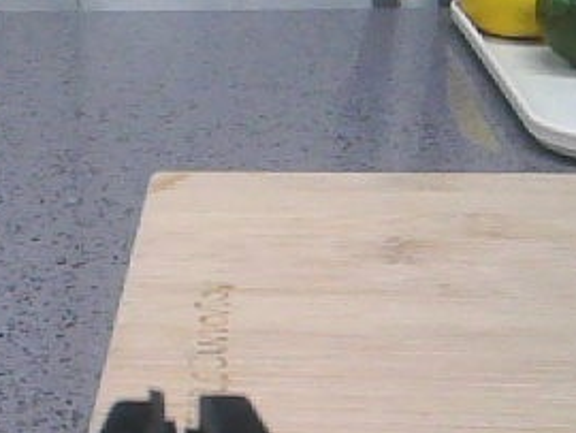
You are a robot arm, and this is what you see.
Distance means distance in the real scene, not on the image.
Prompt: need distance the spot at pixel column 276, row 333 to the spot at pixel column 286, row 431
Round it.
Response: Just about 4 cm.

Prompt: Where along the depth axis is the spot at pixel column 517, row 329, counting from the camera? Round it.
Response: 28 cm, roughly.

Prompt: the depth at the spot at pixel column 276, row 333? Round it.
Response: The spot at pixel column 276, row 333 sits about 27 cm away.

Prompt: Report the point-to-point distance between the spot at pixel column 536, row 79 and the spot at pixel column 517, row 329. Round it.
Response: Somewhere around 27 cm.

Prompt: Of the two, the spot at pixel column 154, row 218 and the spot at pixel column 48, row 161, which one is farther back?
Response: I'd go with the spot at pixel column 48, row 161.

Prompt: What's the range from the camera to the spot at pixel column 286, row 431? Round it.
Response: About 24 cm from the camera.

